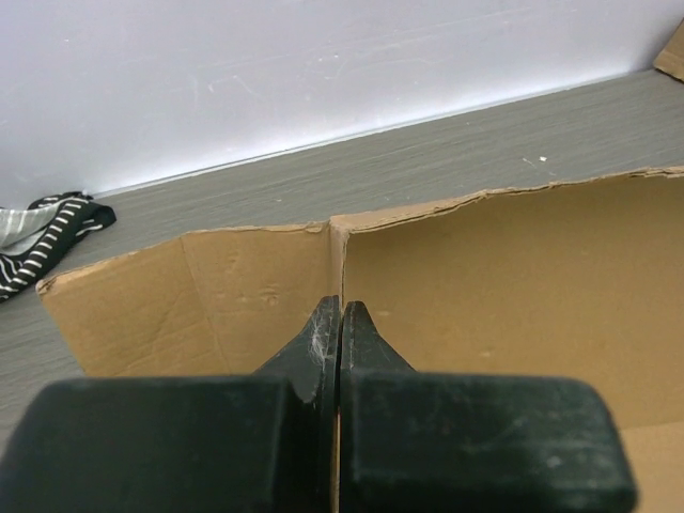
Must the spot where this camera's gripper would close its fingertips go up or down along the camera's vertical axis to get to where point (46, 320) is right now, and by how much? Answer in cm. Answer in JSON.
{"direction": "down", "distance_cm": 3.6}

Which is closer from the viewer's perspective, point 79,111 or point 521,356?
point 521,356

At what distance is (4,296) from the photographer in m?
0.36

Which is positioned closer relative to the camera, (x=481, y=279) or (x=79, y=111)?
(x=481, y=279)

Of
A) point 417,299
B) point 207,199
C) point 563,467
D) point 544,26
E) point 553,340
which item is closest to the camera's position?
point 563,467

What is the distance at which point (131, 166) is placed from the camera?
46.2 centimetres

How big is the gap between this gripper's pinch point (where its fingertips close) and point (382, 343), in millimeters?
48

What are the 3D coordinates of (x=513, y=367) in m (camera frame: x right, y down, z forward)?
(0.087, 0.055, 0.211)

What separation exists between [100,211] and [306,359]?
404 mm

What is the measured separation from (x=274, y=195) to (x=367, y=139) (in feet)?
0.43

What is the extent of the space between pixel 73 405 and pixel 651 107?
633 millimetres

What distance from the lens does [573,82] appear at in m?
0.55

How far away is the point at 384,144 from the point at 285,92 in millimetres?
122

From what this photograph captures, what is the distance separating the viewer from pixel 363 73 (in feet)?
1.51

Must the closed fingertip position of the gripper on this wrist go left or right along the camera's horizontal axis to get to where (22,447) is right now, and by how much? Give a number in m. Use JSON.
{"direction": "left", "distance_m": 0.022}

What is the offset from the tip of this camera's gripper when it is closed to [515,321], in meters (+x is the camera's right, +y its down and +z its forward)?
(0.085, 0.013, 0.051)

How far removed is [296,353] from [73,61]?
16.19 inches

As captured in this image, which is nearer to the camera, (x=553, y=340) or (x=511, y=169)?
(x=553, y=340)

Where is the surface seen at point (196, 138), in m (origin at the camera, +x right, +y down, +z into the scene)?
(-0.162, -0.133, 0.460)

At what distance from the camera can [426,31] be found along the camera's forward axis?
445 millimetres

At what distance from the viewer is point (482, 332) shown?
20.0cm

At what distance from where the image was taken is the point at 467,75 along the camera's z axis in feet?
1.64

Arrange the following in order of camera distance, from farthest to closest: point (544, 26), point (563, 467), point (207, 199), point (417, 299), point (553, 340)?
point (544, 26), point (207, 199), point (553, 340), point (417, 299), point (563, 467)

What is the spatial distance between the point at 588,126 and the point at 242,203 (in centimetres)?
40.1

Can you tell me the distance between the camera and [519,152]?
0.46 metres

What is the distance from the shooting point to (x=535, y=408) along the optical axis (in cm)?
3.3

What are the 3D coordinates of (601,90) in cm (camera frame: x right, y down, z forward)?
(32.5, -21.1, 52.0)
